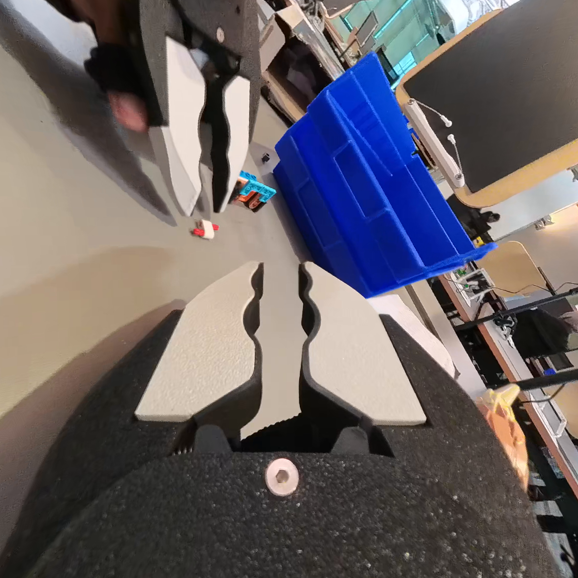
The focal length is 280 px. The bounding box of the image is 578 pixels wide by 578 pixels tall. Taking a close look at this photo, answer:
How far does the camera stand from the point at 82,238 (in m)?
0.148

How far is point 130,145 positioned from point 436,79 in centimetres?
64.8

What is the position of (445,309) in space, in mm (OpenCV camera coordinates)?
(1006, 129, 1823)

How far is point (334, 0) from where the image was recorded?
7.766ft

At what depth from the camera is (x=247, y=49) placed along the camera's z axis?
0.178 metres

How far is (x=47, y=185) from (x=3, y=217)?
3.0 cm

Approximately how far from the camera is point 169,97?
0.147 m

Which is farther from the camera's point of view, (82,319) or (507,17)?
(507,17)

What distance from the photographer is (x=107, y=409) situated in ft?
0.208

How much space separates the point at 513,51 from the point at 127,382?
80.7cm

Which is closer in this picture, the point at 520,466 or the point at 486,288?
the point at 520,466

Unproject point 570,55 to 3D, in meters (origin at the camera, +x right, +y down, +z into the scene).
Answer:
(0.505, -0.419, 0.504)

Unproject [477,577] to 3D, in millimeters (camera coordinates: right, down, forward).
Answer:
(27, 41, 41)

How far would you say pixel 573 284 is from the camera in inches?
199.08

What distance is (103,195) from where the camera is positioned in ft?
0.552

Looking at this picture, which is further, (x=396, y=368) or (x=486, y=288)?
(x=486, y=288)

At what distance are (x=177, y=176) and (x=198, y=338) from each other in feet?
0.418

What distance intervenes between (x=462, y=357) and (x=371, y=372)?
0.645 metres

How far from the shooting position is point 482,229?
126.81 inches

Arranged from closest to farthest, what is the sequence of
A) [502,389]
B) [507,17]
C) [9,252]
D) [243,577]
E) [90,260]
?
[243,577] < [9,252] < [90,260] < [502,389] < [507,17]

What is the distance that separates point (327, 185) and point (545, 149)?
0.497 metres

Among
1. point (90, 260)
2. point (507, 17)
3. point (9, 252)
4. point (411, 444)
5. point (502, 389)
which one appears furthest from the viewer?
point (507, 17)

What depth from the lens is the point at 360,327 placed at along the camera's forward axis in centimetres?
9.1
